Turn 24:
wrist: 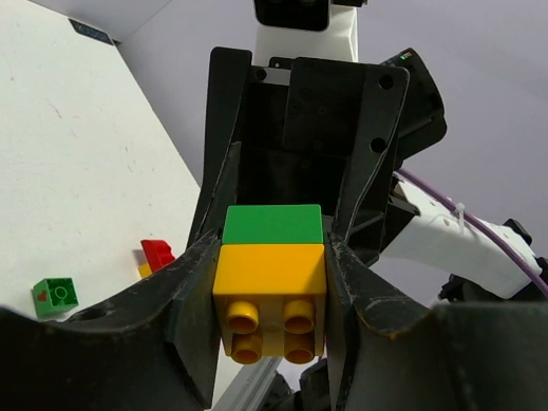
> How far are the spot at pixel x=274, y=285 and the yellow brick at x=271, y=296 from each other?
About 0.3 cm
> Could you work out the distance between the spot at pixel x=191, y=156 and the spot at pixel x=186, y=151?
About 1.6 cm
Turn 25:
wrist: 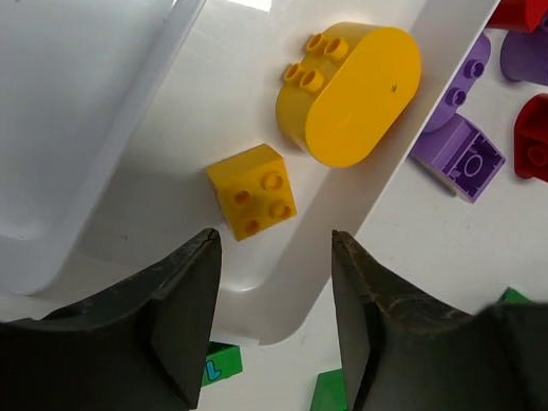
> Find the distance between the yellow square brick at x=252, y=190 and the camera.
About 18.1 cm
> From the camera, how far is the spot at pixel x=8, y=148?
About 15.6 cm
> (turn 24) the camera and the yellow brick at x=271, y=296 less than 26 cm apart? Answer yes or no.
Yes
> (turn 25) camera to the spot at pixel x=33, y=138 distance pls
About 15.8 cm
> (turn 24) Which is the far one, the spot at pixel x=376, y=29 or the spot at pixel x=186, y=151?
The spot at pixel x=186, y=151
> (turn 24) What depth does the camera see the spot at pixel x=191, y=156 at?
About 92.5 cm
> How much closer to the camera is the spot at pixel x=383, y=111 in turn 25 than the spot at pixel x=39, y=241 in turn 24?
29.3 cm
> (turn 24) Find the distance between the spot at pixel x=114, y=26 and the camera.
About 87.2 cm
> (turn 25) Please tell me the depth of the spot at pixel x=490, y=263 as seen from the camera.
About 31.6 cm
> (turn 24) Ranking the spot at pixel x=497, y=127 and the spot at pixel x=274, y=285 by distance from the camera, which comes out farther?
The spot at pixel x=497, y=127
